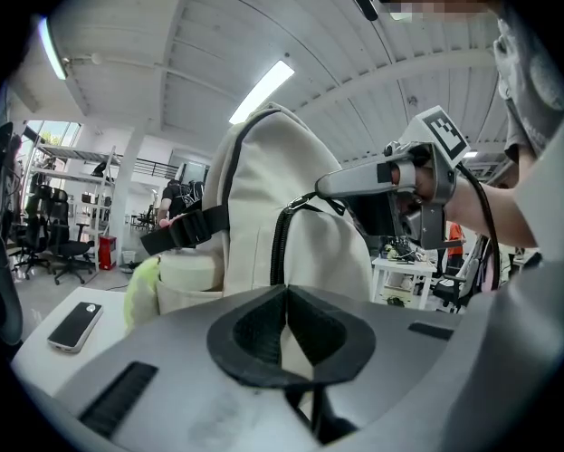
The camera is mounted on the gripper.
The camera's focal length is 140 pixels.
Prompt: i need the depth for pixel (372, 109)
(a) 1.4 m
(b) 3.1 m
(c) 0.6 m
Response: a

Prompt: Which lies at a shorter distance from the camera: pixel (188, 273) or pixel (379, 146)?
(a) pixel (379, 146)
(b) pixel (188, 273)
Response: b

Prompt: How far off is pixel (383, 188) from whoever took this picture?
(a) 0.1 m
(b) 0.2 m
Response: a

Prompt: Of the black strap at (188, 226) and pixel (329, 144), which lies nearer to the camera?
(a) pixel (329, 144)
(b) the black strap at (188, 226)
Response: b

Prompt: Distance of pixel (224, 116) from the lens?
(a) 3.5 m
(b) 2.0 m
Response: b

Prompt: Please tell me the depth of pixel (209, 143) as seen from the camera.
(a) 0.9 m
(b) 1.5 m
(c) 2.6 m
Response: c

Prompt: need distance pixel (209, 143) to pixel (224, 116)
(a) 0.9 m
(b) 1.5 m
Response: a

